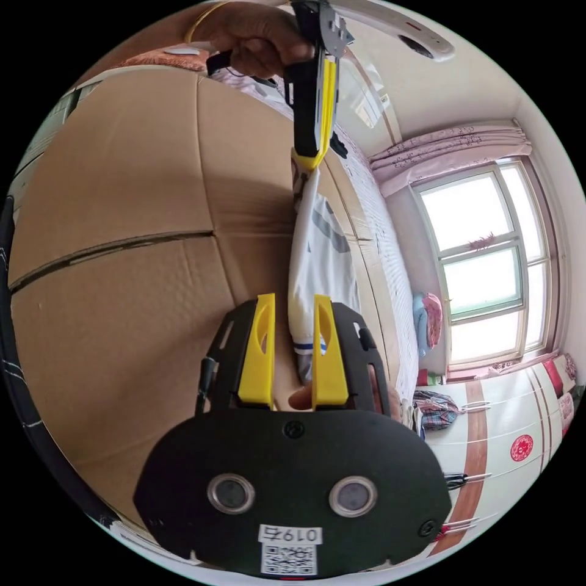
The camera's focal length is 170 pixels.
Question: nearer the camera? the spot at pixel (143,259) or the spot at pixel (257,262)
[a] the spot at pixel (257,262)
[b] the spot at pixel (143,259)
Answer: b

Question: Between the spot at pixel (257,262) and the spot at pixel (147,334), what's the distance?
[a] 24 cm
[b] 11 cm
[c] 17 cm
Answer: c

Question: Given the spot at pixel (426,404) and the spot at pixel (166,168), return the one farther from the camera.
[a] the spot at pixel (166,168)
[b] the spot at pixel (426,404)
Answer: b

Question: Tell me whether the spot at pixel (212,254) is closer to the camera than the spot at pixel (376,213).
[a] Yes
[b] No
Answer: a

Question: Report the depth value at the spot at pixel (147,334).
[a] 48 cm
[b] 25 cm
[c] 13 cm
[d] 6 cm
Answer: c

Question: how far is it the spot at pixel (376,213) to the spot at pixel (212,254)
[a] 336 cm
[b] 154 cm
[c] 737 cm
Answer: b

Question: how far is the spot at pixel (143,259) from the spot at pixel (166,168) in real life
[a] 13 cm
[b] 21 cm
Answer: a

